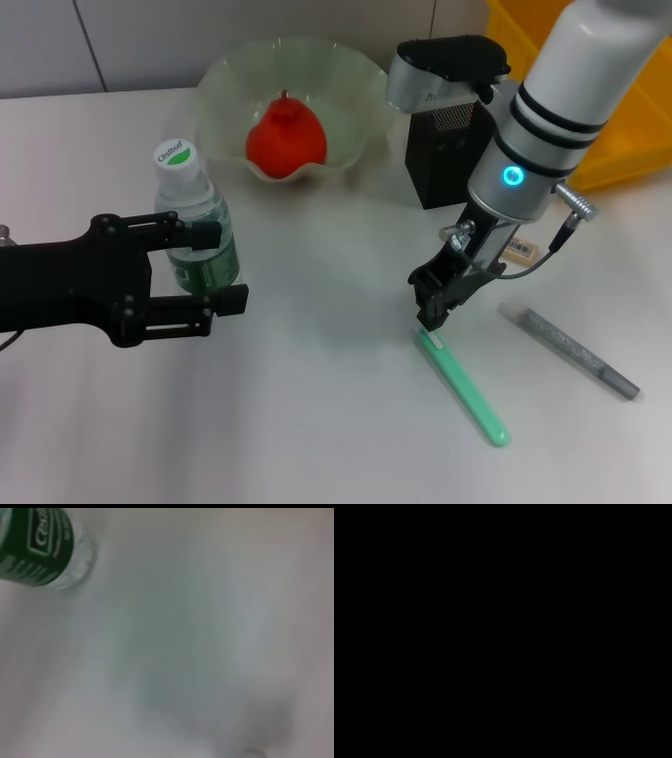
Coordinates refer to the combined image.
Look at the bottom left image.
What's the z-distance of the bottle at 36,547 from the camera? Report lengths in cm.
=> 18.1
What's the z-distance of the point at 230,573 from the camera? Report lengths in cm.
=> 20.7
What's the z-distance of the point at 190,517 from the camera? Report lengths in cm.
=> 21.6
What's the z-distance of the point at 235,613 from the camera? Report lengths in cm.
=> 20.5
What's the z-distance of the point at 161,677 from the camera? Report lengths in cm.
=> 22.0
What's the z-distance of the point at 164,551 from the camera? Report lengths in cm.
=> 22.1
